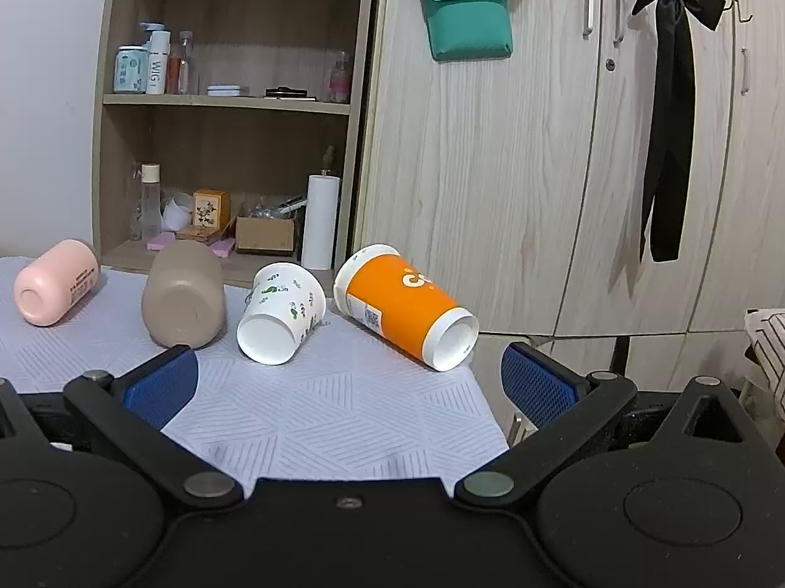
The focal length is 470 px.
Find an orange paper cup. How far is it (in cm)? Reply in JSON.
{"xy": [379, 289], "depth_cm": 44.6}
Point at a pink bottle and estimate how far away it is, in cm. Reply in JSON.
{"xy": [55, 281], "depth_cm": 37.7}
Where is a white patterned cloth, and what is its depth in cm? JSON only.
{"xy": [351, 410], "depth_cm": 33.9}
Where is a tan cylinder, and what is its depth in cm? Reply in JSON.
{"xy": [182, 298], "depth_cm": 37.2}
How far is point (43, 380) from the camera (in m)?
0.302
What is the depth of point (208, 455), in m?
0.267
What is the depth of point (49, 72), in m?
1.056
